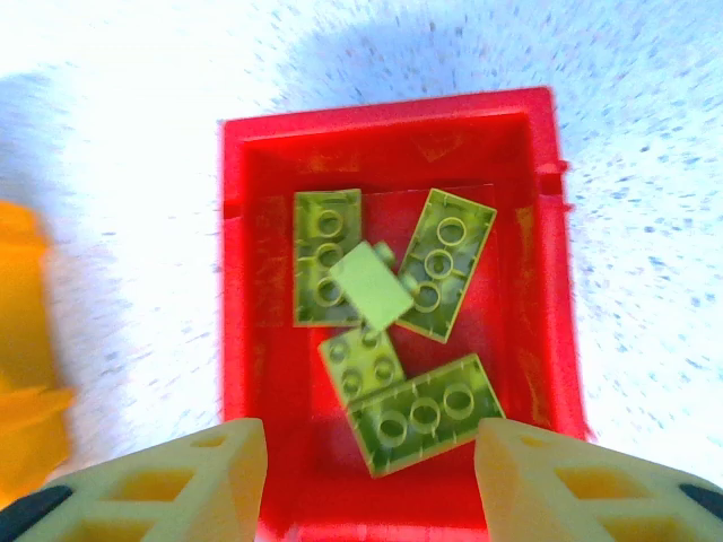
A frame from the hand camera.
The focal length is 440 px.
With the gripper as reference, the red container @ (x=240, y=339) sits to the left.
For the fingertips to be even with the red container @ (x=240, y=339), the arm must advance 0.06 m.
